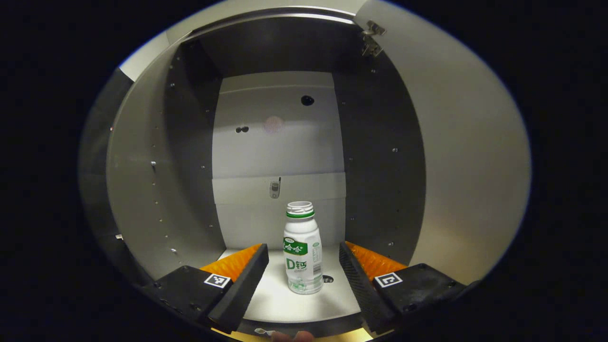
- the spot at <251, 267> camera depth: 9 cm
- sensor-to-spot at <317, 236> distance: 20 cm
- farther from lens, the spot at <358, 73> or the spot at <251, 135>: The spot at <251, 135>
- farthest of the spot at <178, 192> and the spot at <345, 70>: The spot at <345, 70>
